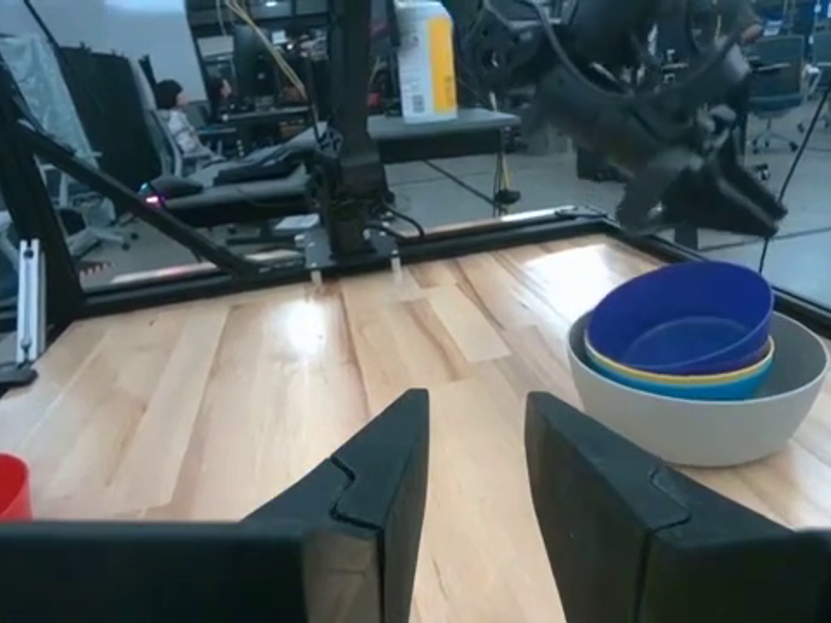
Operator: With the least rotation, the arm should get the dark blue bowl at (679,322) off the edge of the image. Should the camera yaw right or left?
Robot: left
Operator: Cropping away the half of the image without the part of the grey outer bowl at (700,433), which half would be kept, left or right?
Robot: right
